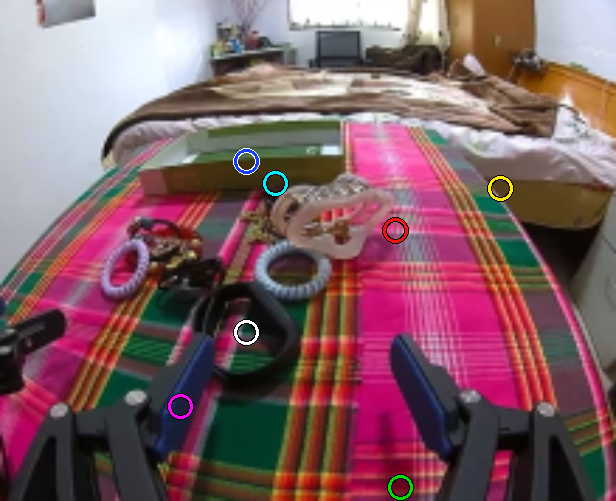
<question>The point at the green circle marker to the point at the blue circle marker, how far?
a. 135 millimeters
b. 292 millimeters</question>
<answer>b</answer>
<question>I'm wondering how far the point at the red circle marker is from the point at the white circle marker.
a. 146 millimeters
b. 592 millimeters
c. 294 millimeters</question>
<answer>a</answer>
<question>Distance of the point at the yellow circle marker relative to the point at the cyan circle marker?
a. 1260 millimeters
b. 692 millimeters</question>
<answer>b</answer>
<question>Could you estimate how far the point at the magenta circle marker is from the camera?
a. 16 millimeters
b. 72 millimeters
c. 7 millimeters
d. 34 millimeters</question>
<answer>b</answer>
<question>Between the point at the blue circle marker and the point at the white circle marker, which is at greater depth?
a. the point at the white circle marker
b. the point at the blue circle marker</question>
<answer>b</answer>
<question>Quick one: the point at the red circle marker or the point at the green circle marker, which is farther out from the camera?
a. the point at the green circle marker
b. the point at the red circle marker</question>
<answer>b</answer>
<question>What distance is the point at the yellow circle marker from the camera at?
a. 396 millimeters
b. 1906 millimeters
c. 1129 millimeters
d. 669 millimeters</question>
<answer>d</answer>
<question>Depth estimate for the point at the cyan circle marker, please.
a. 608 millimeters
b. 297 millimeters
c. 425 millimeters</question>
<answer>b</answer>
